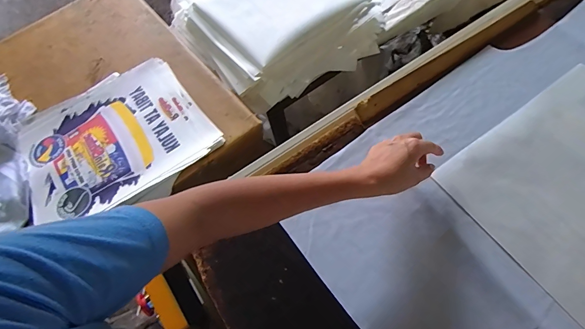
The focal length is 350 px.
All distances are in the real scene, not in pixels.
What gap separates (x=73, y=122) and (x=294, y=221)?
25.10 inches

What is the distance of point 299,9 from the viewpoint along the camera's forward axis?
0.87 m

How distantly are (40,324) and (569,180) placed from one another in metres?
0.63

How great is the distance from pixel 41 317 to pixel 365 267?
385 millimetres

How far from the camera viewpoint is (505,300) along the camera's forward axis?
1.514 feet

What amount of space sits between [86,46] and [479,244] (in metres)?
1.07

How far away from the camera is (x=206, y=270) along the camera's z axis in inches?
19.54

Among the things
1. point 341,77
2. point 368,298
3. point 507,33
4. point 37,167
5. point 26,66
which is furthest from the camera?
point 341,77

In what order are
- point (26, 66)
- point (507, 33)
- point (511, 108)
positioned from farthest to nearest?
1. point (26, 66)
2. point (507, 33)
3. point (511, 108)

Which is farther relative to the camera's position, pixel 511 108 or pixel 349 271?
pixel 511 108

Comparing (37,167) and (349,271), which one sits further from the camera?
(37,167)

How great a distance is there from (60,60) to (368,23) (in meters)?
0.84

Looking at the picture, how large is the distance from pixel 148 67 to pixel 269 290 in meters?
0.67

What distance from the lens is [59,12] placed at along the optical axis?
3.410 ft

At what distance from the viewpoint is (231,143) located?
780 mm

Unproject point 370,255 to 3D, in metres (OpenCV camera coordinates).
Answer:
(0.110, 0.129, 0.493)

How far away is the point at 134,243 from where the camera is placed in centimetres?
27.2

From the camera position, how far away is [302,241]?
1.657 feet

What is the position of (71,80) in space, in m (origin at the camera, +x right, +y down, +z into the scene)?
(-0.604, -0.231, 0.951)

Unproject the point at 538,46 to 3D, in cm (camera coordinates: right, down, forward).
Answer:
(43.5, -20.8, 62.1)

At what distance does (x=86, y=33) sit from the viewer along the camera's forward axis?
0.99m

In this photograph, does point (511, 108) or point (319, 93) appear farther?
point (319, 93)

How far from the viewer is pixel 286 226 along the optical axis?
0.52 m
